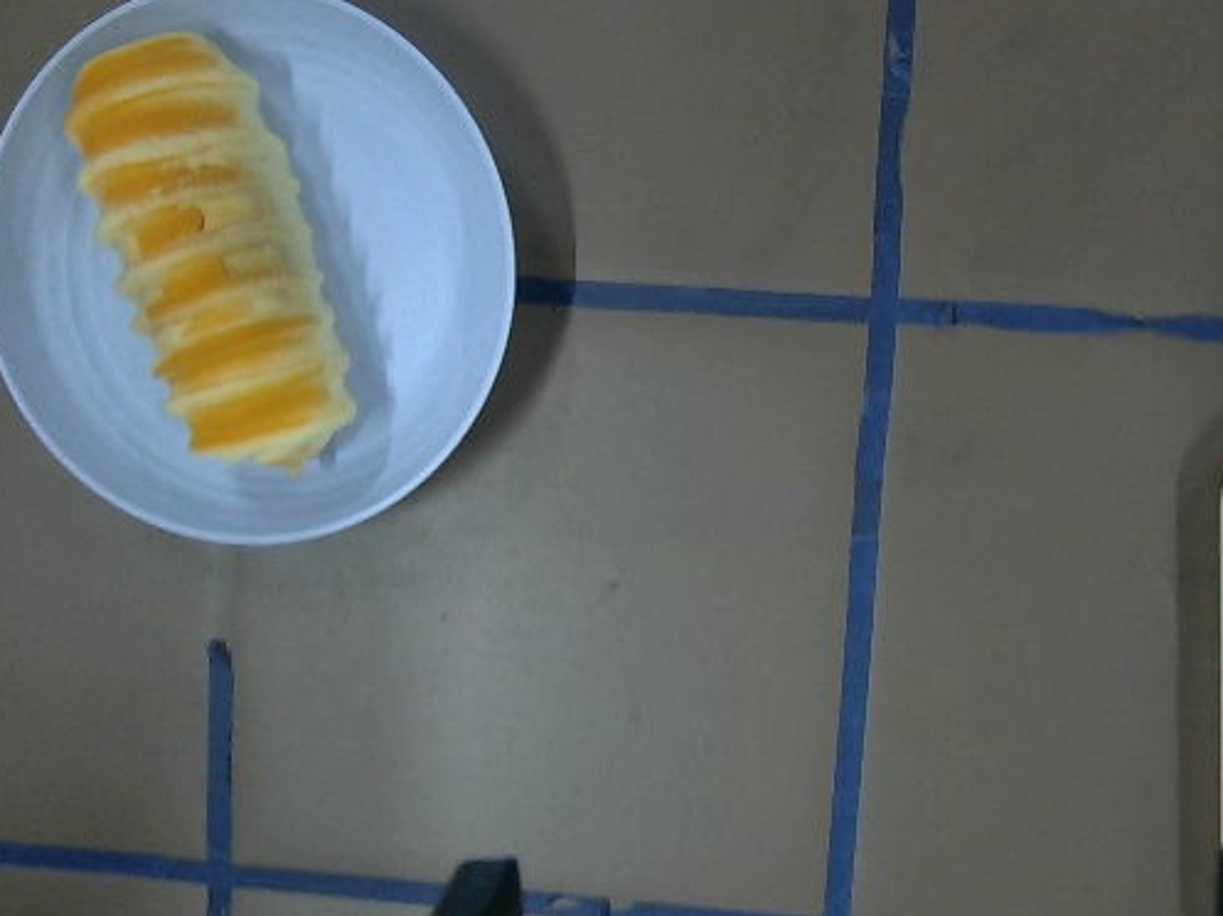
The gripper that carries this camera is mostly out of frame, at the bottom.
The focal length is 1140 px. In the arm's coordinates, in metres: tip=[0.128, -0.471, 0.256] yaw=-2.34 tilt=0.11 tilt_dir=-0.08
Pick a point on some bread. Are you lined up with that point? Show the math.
Bread: pixel (190, 180)
Spot straight below the gripper: (863, 602)
Error right in the image ≈ -0.222 m
Error up in the image ≈ 0.153 m
Image right, in the arm's axes = (cos(yaw), sin(yaw)) = (cos(-2.34), sin(-2.34)) = (-0.696, -0.718)
Image up, in the arm's axes = (-sin(yaw), cos(yaw)) = (0.718, -0.696)
Move = error right · image right + error up · image up = -0.222 · (-0.696, -0.718) + 0.153 · (0.718, -0.696) = (0.264, 0.053) m
New position = tip + move = (0.128, -0.471) + (0.264, 0.053) = (0.392, -0.418) m
Distance to move = √(0.264² + 0.053²) = 0.269 m
Lined up (within 0.02 m)? 0.269 ≥ 0.02, so no
